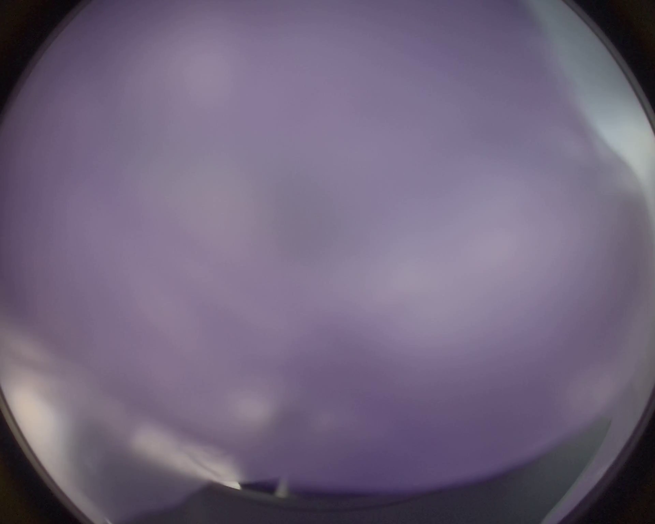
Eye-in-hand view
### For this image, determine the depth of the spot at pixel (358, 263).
roughly 3.6 in

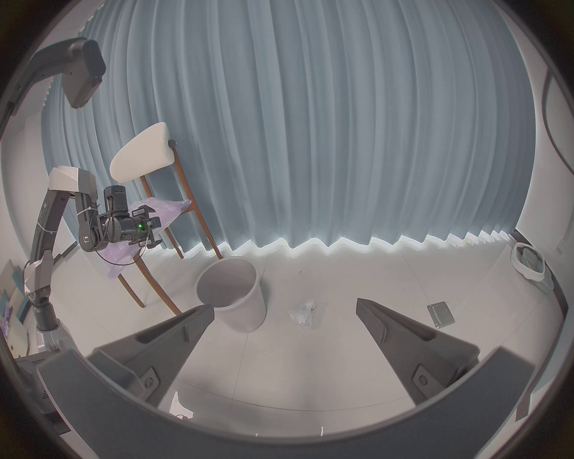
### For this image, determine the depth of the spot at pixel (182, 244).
roughly 34.7 in

